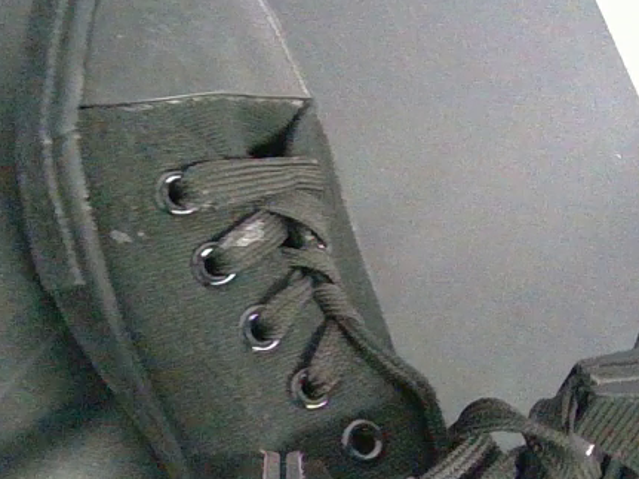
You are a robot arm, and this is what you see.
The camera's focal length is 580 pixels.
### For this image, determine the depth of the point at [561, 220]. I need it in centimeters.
Roughly 35.1 centimeters.

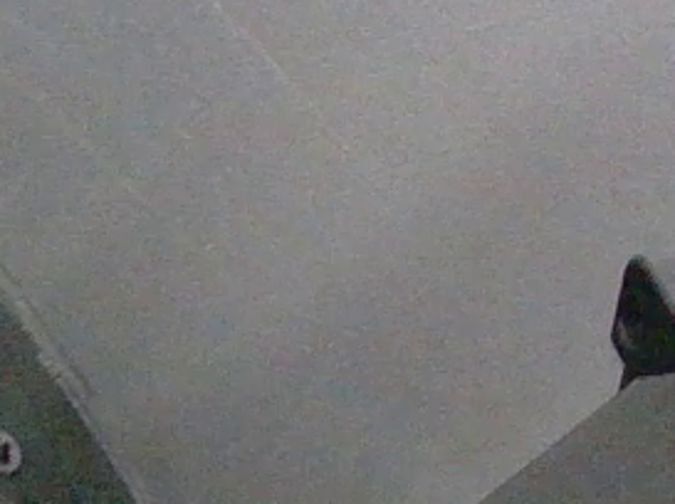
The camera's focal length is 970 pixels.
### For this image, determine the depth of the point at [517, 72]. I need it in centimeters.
Roughly 35.4 centimeters.

